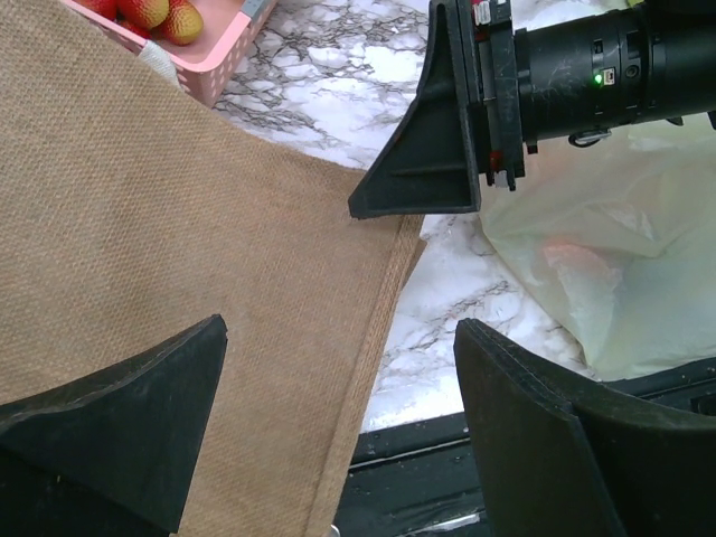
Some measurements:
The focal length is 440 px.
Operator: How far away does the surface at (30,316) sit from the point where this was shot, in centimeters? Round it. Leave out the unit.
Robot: 23
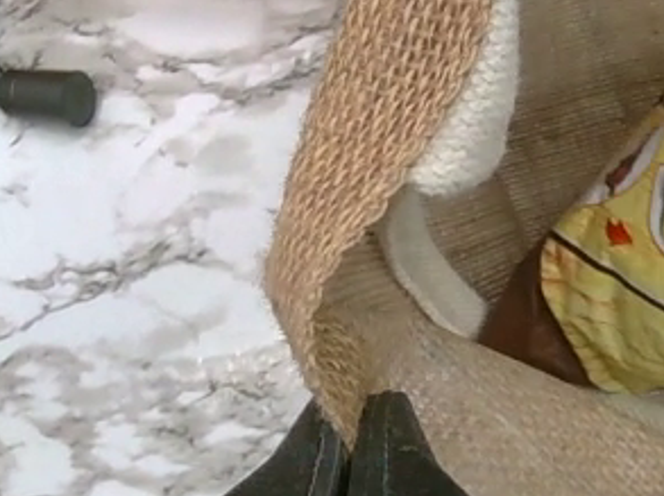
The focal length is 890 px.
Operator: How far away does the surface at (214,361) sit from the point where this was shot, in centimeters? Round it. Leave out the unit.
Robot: 44
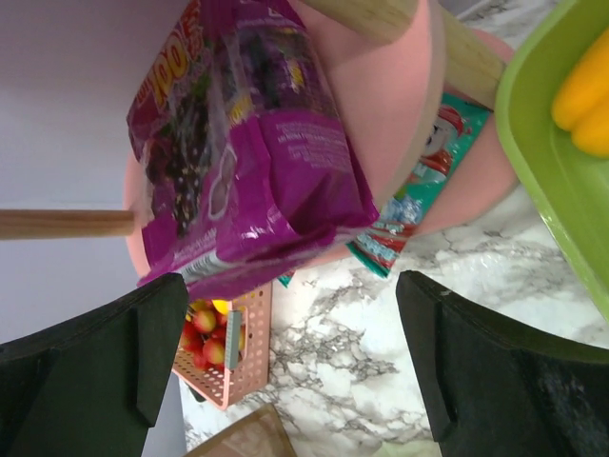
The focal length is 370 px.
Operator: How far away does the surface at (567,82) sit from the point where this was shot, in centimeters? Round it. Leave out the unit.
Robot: 24
